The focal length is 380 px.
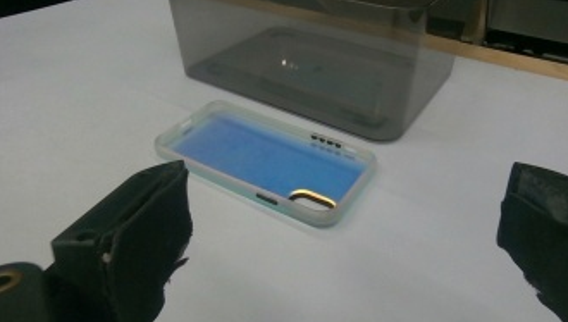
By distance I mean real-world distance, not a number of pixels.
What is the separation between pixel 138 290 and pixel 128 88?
12.57 inches

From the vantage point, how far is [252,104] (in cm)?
32.5

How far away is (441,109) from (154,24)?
373 mm

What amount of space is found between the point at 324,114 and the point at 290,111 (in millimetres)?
33

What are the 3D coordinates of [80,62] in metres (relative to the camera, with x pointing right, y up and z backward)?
(-0.212, 0.103, -0.401)

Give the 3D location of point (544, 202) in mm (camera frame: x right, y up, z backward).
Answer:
(52, -8, -72)

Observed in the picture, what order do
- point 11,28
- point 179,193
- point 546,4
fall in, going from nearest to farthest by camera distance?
1. point 179,193
2. point 11,28
3. point 546,4

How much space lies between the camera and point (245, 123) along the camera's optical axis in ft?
0.99

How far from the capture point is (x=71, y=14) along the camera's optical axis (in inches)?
20.79

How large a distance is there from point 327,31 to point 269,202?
0.12m

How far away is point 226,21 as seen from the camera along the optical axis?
0.30 metres

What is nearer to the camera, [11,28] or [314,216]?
[314,216]

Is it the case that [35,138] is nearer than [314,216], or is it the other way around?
[314,216]

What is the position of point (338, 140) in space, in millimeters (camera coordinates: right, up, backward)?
(41, 15, -277)

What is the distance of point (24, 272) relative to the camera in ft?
0.21

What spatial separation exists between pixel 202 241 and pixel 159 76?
21.8cm

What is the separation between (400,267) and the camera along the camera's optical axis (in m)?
0.19

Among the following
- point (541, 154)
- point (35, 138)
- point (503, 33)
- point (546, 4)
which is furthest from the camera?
point (503, 33)

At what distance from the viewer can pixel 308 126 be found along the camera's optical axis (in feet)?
0.97

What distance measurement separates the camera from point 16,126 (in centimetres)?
30.8

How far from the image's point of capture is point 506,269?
0.19 metres

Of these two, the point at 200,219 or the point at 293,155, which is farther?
the point at 293,155

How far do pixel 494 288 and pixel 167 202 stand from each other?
0.564 ft
